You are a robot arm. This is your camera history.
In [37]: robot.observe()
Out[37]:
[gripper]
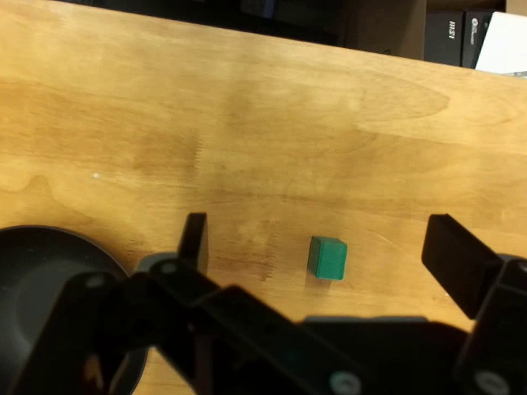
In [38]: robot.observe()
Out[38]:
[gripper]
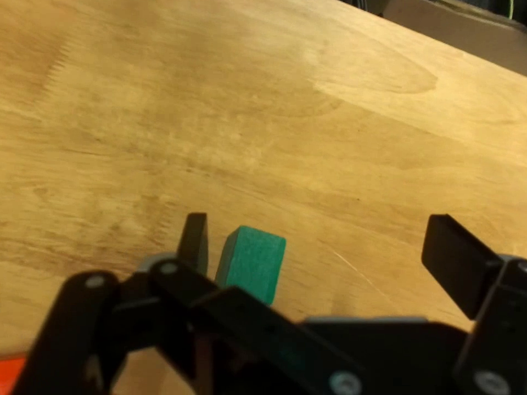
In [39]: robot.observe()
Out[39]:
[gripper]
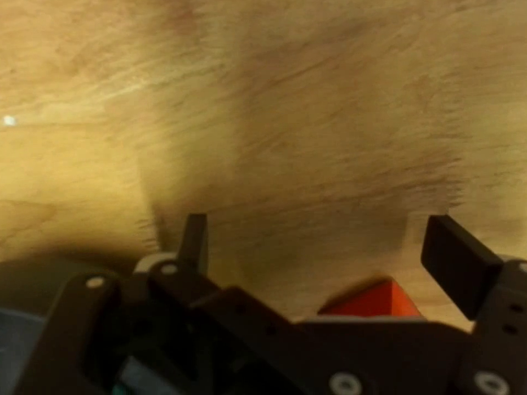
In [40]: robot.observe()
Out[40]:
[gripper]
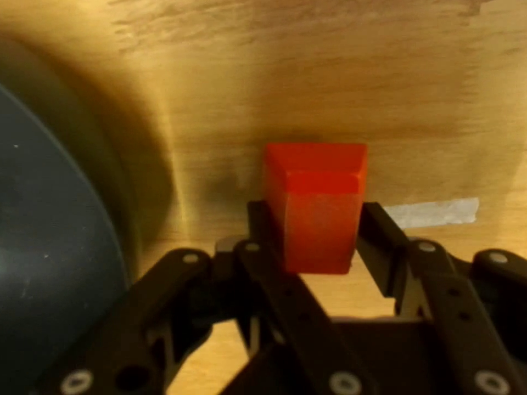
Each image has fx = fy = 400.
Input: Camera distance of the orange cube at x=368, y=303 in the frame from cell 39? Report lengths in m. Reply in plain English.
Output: It's about 0.178 meters away.
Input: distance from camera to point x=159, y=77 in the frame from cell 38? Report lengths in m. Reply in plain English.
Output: About 0.248 meters from the camera.
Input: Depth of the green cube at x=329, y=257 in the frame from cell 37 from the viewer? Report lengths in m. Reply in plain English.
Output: About 0.355 meters.
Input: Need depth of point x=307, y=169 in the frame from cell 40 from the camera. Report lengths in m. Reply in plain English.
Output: 0.129 meters from the camera.
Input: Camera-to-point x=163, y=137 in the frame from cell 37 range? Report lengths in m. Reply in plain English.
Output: Point x=163, y=137 in the frame from cell 37 sits about 0.373 meters away.
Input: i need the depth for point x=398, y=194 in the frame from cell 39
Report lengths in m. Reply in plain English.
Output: It's roughly 0.176 meters from the lens.
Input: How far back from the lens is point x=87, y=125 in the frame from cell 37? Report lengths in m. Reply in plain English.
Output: Point x=87, y=125 in the frame from cell 37 sits about 0.366 meters away.
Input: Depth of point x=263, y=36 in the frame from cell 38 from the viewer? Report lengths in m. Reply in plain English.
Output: Its depth is about 0.272 meters.
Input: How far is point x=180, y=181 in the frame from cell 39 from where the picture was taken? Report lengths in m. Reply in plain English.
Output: Point x=180, y=181 in the frame from cell 39 sits about 0.178 meters away.
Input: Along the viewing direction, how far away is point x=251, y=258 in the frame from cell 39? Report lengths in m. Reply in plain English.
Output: That's 0.191 meters.
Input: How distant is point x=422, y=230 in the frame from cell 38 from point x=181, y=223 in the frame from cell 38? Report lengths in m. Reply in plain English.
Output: Looks like 0.154 meters.
